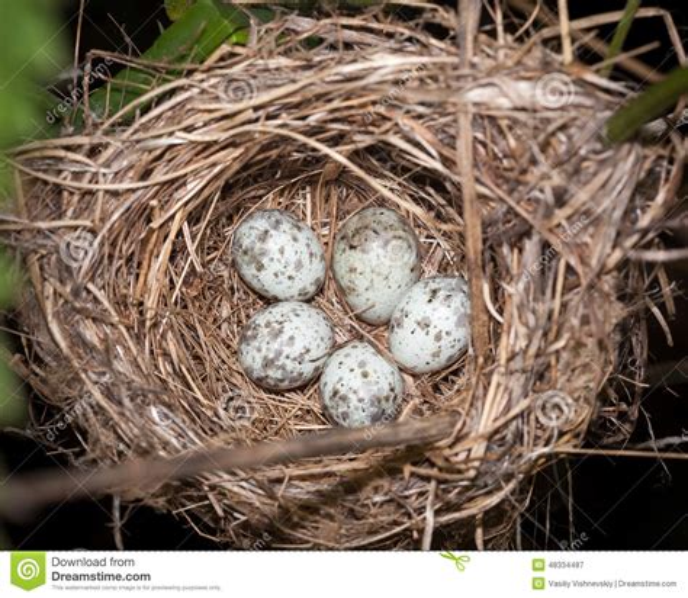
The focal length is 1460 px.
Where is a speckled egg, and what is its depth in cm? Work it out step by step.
Location: (375, 261)
Opposite edges: (370, 322), (379, 208)
Span in the image = √((379 − 370)² + (322 − 208)²) = 114 px
Actual span ≈ 2.1 cm
Distance from the camera = focal length × actual span ÷ span in the image = 1460 × 2.1 ÷ 114 = 26.9 cm
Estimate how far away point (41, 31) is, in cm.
17.5
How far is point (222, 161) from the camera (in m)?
0.248
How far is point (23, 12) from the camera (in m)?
0.176
